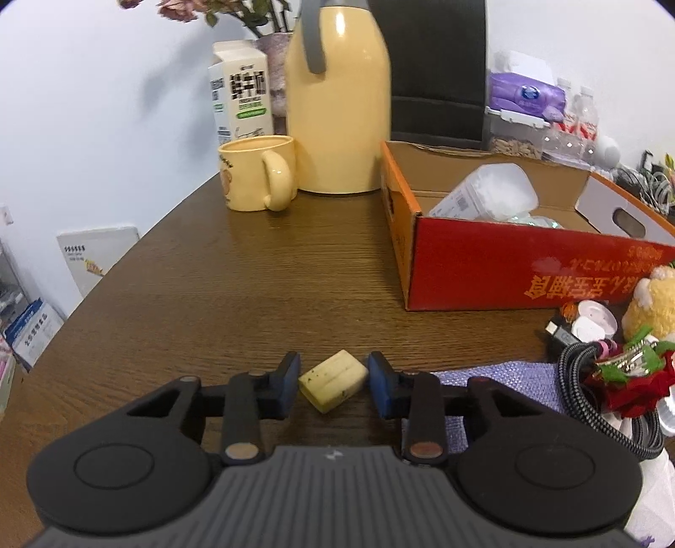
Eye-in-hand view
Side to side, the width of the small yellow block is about 2 cm.
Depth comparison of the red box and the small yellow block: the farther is the red box.
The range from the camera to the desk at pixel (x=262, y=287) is 24 cm.
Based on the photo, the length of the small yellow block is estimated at 3 cm.
